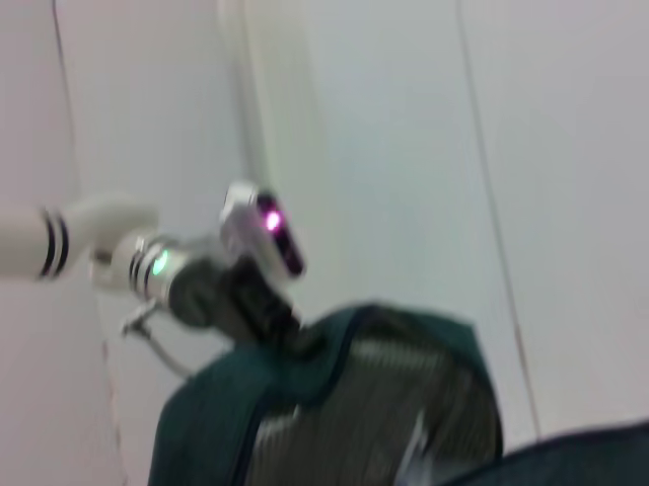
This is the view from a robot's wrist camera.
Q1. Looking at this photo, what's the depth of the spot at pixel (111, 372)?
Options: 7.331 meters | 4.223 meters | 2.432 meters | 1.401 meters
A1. 1.401 meters

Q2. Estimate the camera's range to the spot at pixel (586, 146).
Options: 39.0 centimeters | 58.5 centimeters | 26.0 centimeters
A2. 58.5 centimeters

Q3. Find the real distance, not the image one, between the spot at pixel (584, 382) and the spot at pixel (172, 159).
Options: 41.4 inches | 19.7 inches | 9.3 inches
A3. 41.4 inches

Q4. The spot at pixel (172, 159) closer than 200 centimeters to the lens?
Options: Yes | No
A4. Yes

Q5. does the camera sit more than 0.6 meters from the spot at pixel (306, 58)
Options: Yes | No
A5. Yes

